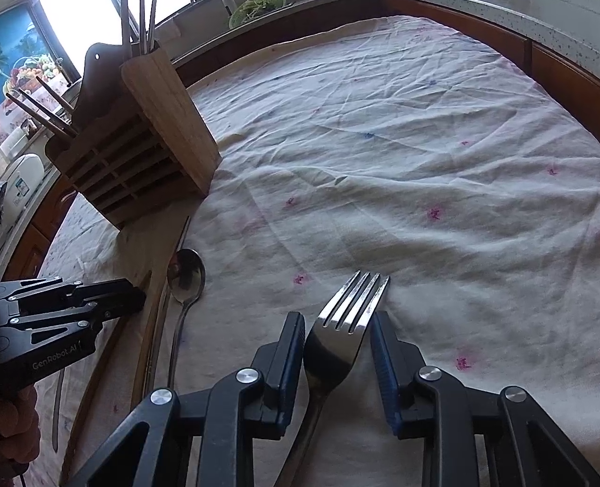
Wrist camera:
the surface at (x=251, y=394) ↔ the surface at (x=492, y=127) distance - 21.6 centimeters.
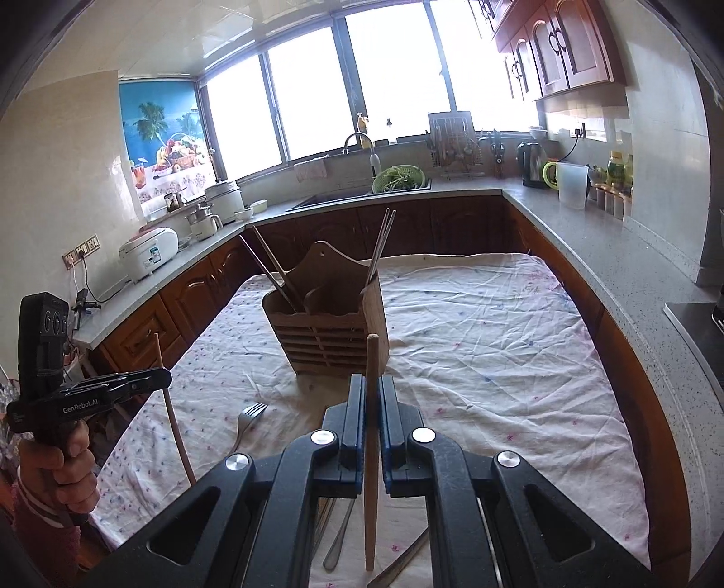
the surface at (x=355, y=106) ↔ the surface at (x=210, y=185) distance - 139.7 centimeters.
